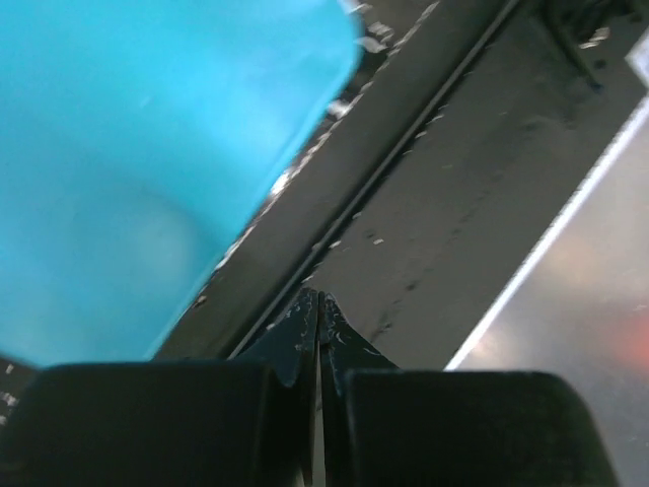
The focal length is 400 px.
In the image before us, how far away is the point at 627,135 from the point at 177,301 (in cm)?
32.5

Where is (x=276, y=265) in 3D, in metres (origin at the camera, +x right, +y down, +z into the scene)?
(-0.030, 0.011, 0.237)

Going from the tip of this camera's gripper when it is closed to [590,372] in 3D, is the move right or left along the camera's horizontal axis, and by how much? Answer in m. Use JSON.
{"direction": "right", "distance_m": 0.025}

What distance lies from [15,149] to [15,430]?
13.6 centimetres

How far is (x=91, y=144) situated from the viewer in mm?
136

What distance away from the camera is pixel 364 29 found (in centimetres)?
22.3

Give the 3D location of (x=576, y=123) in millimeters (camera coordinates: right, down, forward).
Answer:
(173, -86, 271)

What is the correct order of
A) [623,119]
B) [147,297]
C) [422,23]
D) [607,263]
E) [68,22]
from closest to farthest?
[68,22] → [147,297] → [422,23] → [623,119] → [607,263]

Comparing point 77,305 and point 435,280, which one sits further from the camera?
point 435,280

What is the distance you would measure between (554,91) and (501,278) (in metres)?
0.130

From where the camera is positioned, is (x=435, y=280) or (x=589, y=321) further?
(x=589, y=321)

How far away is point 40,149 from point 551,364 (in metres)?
0.344

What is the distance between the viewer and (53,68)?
0.421 feet

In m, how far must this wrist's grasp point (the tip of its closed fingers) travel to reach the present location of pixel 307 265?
0.091

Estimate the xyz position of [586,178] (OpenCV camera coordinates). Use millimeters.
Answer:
(188, -50, 282)

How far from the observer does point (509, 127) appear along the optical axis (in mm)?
258

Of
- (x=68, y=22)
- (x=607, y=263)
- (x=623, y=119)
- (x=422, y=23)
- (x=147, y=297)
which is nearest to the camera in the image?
(x=68, y=22)

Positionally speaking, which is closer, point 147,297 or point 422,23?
point 147,297

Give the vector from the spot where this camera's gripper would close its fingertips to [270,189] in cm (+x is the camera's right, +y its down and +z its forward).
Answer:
(-2.0, -4.3, 1.0)

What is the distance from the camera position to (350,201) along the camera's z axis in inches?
9.55

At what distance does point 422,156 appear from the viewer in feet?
0.808

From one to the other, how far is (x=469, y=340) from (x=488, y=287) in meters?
0.039

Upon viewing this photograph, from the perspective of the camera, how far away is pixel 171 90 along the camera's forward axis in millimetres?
139

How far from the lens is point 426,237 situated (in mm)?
254

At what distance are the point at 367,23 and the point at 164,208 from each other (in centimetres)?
16.0

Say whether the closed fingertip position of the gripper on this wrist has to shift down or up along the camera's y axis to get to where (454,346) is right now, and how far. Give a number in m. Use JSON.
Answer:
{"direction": "down", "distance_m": 0.049}

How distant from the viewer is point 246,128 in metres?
0.148
